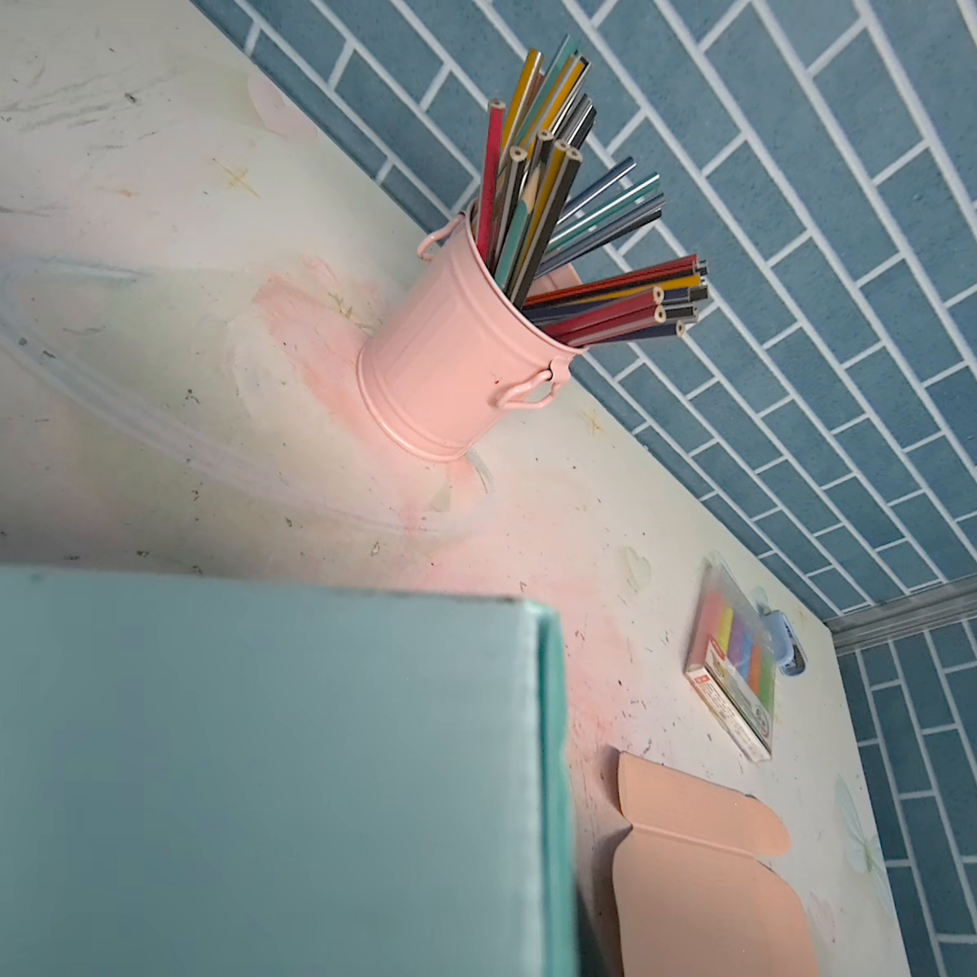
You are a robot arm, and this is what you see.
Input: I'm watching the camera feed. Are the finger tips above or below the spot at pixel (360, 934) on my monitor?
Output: Above
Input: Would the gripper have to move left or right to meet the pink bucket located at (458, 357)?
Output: Left
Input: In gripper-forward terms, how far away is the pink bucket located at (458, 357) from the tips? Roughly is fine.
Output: 24 cm
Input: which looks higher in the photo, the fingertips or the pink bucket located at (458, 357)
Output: The pink bucket located at (458, 357)
